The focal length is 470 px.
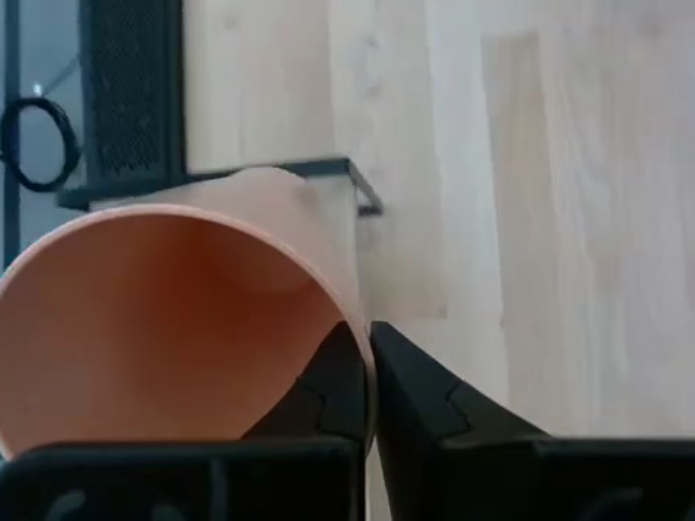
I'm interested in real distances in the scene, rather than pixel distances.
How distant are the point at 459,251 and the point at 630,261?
5.37 inches

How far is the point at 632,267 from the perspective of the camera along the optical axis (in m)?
0.396

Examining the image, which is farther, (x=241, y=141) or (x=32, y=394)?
(x=241, y=141)

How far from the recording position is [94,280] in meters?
0.115

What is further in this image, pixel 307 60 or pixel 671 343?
pixel 307 60

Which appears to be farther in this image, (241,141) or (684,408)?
(241,141)

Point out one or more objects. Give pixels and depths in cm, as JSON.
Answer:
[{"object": "peach cup", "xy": [168, 340], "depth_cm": 14.4}]

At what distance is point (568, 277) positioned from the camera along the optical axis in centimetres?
40.5

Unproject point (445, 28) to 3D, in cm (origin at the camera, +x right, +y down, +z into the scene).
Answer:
(9.0, -21.6, 44.1)

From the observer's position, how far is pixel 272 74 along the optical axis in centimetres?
47.2

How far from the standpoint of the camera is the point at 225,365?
0.150 metres

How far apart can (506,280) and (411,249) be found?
0.280ft

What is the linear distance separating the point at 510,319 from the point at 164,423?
343 millimetres

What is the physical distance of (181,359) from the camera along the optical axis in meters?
0.144

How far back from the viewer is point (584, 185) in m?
0.408

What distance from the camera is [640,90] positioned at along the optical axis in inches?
15.96

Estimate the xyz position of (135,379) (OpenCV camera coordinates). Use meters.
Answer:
(-0.060, 0.034, 0.128)

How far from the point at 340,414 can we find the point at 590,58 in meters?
0.453
